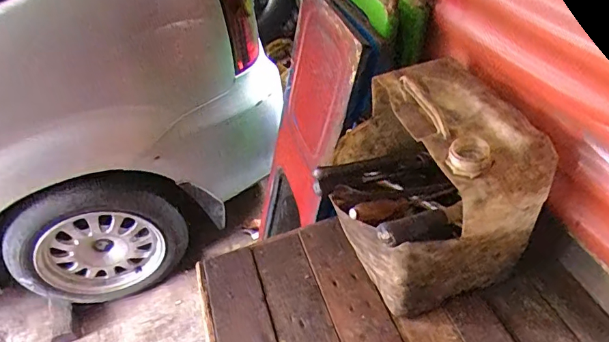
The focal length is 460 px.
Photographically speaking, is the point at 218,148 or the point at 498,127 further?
the point at 218,148

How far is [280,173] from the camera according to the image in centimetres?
129.0

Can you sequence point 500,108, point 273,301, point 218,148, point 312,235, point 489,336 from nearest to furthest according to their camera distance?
1. point 500,108
2. point 489,336
3. point 273,301
4. point 312,235
5. point 218,148

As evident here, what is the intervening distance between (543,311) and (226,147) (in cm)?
105.5

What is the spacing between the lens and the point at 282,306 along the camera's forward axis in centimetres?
80.1

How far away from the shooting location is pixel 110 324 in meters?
1.595

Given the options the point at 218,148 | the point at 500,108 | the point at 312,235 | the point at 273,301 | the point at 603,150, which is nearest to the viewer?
the point at 603,150

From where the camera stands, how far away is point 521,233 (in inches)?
27.04

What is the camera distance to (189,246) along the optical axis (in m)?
1.668

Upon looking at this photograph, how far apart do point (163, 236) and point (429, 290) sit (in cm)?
110.1

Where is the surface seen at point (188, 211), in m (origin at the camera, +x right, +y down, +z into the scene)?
(-0.406, 0.142, 1.596)

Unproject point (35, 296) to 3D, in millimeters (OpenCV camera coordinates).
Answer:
(-949, 445, 1617)

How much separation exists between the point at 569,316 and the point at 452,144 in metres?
0.372

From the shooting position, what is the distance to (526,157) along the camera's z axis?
23.84 inches

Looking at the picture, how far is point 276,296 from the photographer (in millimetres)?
814

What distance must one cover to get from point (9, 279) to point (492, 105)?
153.3 centimetres

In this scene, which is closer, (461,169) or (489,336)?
(461,169)

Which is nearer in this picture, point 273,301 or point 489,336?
point 489,336

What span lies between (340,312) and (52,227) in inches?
40.49

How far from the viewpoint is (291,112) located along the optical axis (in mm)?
1232

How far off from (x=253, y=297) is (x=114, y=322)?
1.020m

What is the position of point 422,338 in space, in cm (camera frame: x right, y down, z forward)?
(19.1, 27.2, 74.0)

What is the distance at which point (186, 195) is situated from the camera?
1.531 m
